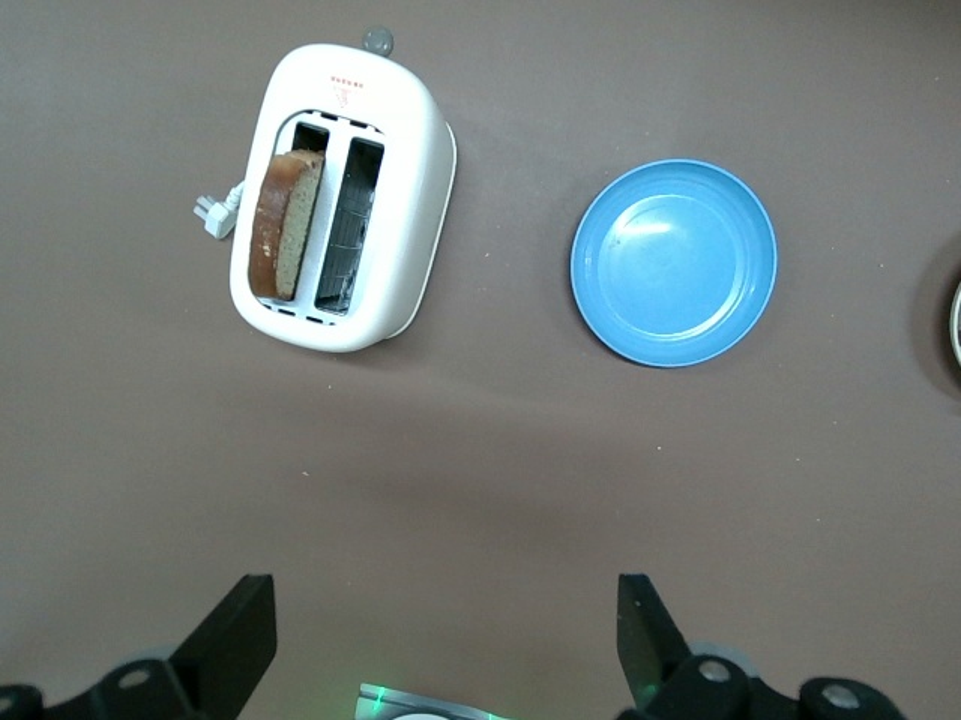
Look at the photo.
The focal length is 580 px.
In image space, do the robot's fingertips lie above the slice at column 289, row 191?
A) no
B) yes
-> A
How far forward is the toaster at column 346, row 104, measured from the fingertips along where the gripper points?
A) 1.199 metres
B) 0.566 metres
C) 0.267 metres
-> C
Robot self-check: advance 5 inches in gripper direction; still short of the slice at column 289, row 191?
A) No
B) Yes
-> B
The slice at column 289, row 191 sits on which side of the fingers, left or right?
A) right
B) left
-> B
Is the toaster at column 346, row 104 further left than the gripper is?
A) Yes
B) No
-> A
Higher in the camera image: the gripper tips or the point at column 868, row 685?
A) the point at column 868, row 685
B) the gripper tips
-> B
